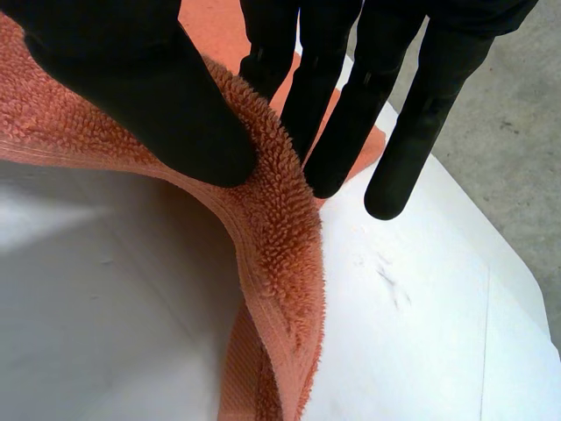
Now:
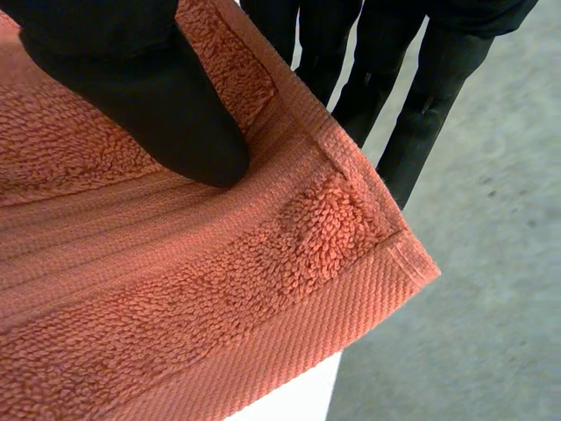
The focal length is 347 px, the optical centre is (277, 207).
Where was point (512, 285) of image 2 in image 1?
out of view
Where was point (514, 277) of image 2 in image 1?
out of view
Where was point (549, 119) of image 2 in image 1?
out of view
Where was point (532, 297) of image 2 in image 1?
out of view
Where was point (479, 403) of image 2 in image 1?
out of view
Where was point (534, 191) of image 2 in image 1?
out of view
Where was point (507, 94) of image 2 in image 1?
out of view
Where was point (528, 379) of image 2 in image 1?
out of view
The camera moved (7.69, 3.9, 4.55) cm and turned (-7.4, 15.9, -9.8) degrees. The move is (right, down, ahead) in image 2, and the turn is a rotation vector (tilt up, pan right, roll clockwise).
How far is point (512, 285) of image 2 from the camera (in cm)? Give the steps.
In image 1: out of view, so can't triangulate
Depth by eye ≈ 56.6 cm
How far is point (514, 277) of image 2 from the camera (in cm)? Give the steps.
In image 1: out of view, so can't triangulate
Depth by eye ≈ 56.1 cm
